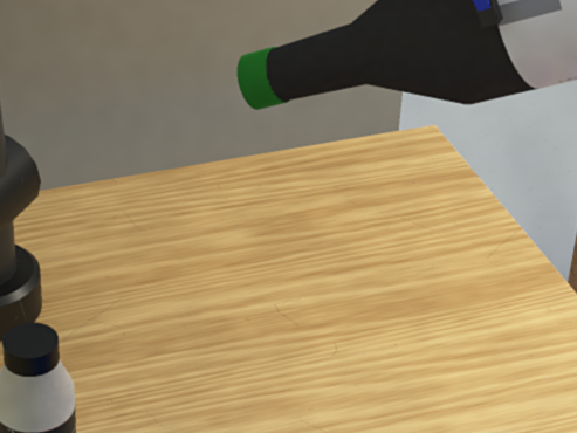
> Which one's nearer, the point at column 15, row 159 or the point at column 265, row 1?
The point at column 15, row 159 is closer.
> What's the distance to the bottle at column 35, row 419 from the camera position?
Depth: 84.7cm.
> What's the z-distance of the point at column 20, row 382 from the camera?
It's about 84.1cm away.
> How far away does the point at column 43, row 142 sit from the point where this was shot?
It's about 123.5cm away.
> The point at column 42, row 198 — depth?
115.0cm or so.
